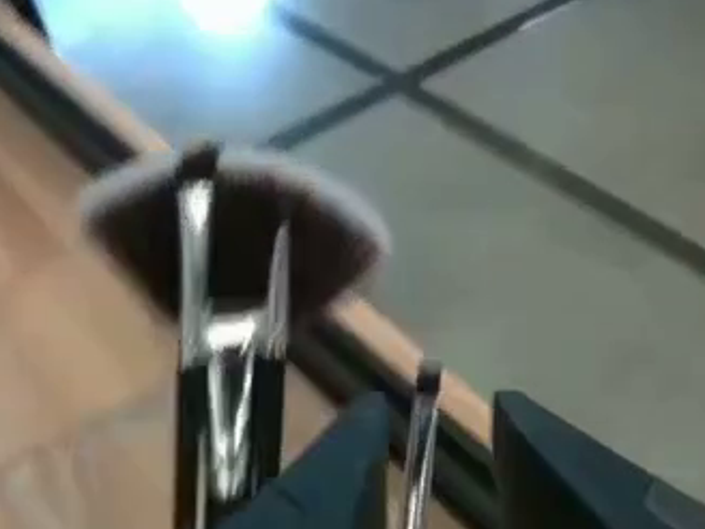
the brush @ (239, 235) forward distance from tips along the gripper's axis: 6cm
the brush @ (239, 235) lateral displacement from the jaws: 4cm left
